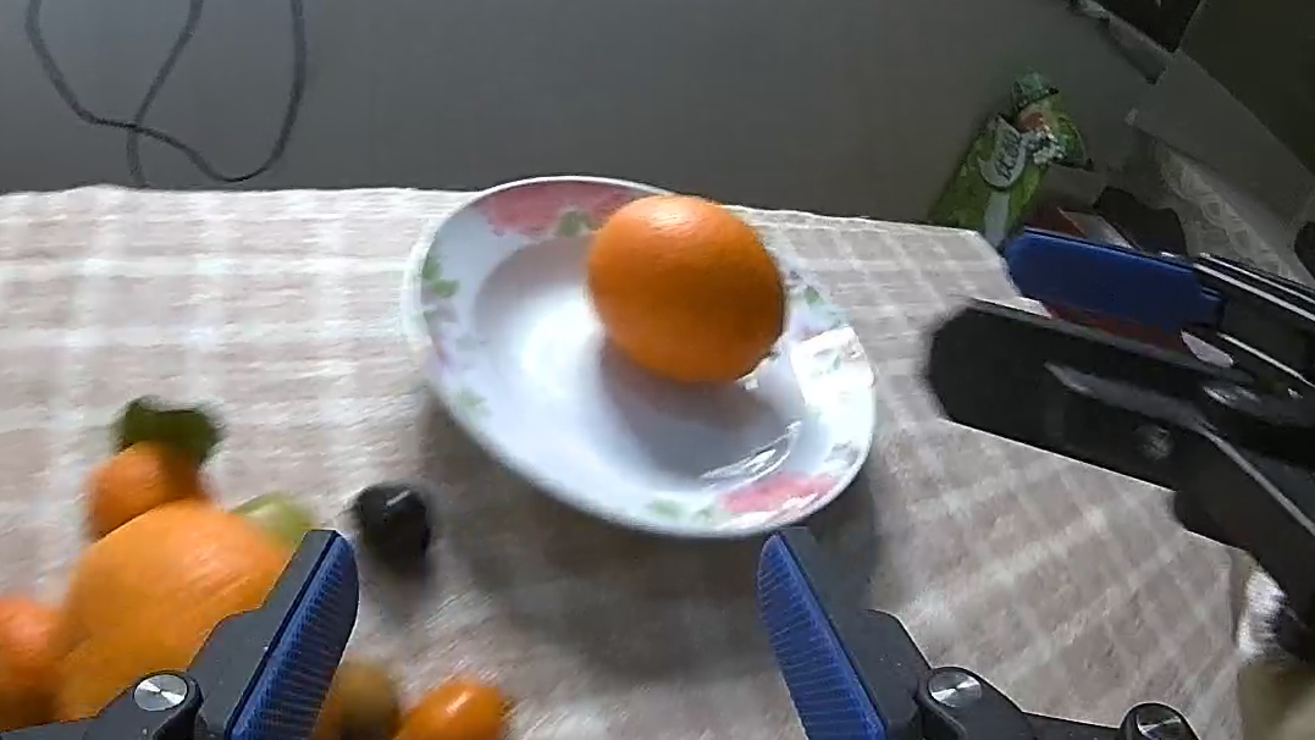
Q1. Relative to the big orange at (686, 292), where is the flowered plate at (503, 331) along the camera's left/right, up/down and forward/back axes?
A1. left by 63mm; down by 13mm; forward by 27mm

Q2. Is a gripper opening of 140mm too small to fit around the big orange at (686, 292)? (Y/N)
A2. N

